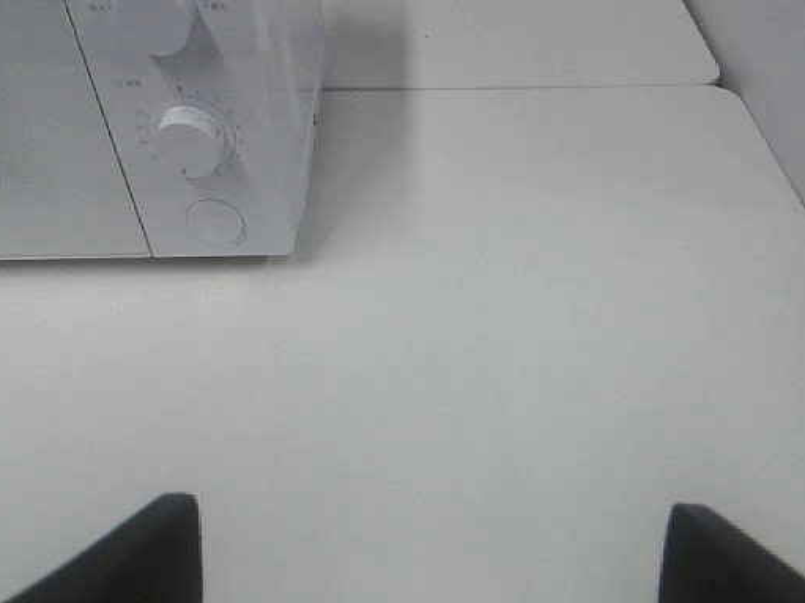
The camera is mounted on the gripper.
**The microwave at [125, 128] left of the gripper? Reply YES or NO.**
YES.

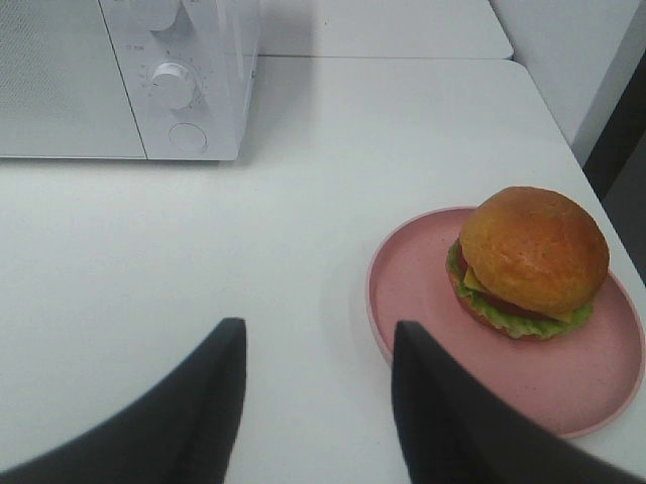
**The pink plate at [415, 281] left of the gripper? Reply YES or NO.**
NO.

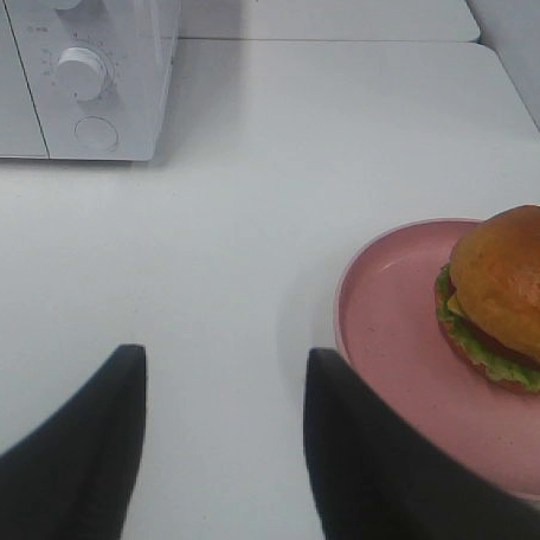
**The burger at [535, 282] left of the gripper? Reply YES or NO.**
NO.

